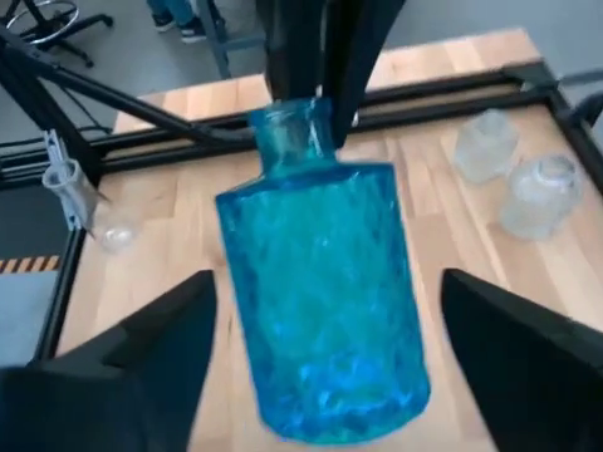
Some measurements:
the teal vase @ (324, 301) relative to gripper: 0.1 cm to the right, 0.6 cm down, 0.5 cm forward
